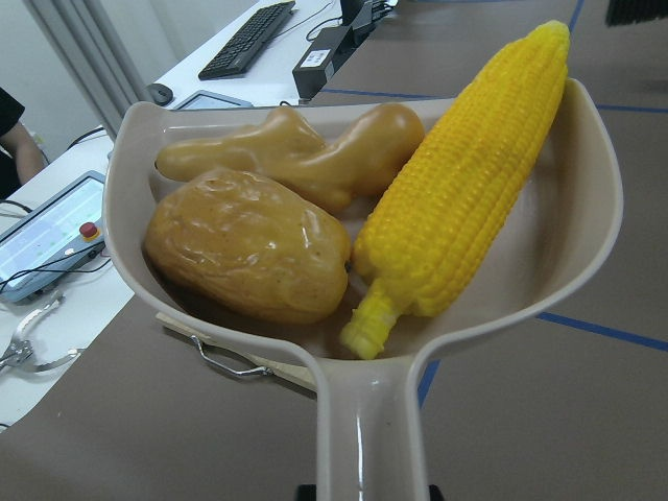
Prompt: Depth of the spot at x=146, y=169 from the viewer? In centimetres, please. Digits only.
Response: 20.5

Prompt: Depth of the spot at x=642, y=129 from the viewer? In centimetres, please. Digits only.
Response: 65.2

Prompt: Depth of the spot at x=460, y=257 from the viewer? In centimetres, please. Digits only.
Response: 16.5

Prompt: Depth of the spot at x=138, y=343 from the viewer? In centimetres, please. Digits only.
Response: 58.4

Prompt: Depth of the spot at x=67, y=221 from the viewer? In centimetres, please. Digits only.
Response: 96.1

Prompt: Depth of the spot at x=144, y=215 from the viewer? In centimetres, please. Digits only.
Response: 19.2

